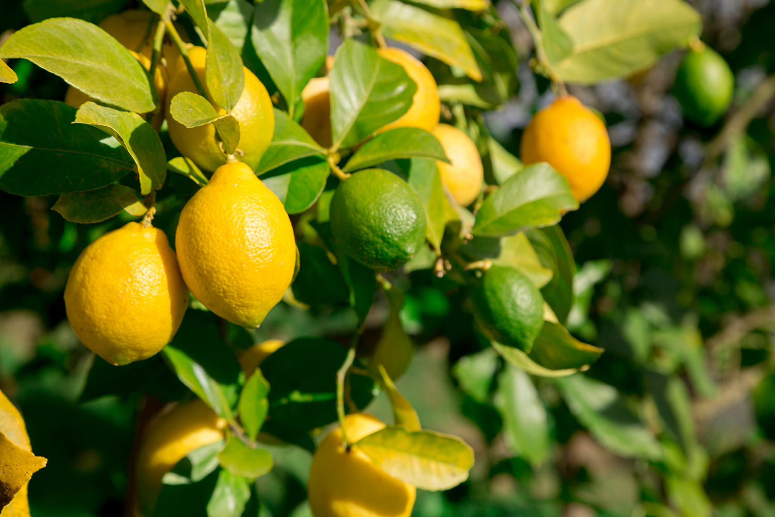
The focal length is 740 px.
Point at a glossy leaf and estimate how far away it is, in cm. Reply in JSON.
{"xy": [419, 456], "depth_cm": 44.2}
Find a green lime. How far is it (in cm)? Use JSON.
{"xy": [377, 219], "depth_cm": 39.0}
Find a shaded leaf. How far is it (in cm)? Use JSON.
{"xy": [99, 204], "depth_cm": 37.8}
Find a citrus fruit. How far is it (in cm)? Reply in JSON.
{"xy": [235, 246], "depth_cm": 35.6}
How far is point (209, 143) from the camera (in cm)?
37.5
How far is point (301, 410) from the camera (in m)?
0.486
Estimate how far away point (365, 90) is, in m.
0.455
